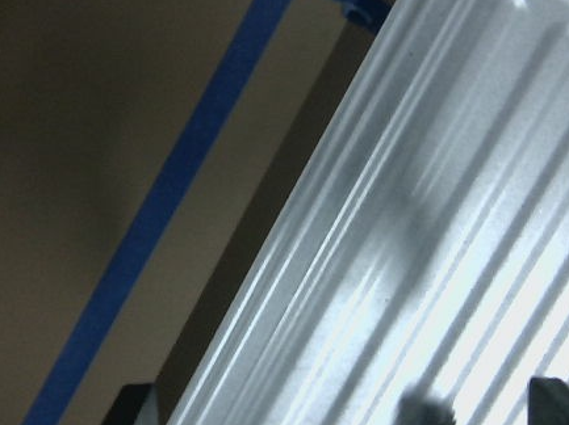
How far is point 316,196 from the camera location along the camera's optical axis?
7.13 inches

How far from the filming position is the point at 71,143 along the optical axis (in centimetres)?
18.5

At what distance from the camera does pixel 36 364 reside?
196 mm

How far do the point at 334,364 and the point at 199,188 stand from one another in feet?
0.224

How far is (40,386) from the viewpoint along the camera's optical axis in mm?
197

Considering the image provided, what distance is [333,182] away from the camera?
0.181 m

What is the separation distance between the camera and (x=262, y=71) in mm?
180

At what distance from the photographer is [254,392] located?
192 millimetres

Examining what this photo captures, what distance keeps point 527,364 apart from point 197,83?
0.433 feet

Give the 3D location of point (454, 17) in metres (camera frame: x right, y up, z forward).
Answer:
(0.049, 0.057, 0.174)

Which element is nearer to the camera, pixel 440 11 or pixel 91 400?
pixel 440 11

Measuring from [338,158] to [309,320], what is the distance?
1.99 inches

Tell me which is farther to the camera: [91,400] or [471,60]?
[91,400]

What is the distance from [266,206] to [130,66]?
59mm

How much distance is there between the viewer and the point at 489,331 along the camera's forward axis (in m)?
0.188

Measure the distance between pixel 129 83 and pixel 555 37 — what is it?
0.414ft

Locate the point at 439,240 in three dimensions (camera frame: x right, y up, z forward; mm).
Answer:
(47, -8, 184)

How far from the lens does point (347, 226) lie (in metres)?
0.184

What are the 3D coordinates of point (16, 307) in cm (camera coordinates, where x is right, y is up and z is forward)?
(-8.4, -3.0, 19.4)

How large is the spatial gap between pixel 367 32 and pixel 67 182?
10.1 centimetres
